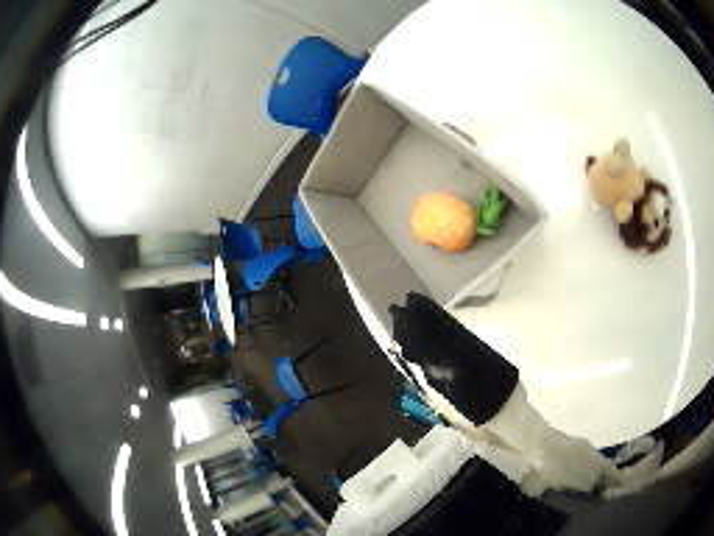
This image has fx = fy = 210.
### Would you say the point at (391, 124) or the point at (375, 82) is farther from the camera?
point at (375, 82)

### Tell me the distance between the camera and the point at (305, 140). In meters, please.
2.08

### Camera distance of the point at (372, 291)? In meters, please.
0.30

### Find out if the point at (403, 425) is farther than 0.65 metres from the camera
Yes

### Between the point at (372, 291) and the point at (255, 118), what's the distance? In meters, please.
2.27

### How far is the point at (232, 104) from me, looking through this camera? In meters, please.
1.43

### Estimate depth: the point at (255, 118). In meters, please.
1.68

### What's the 3D distance the point at (375, 82) to the point at (305, 140)? In meters, please.
1.99

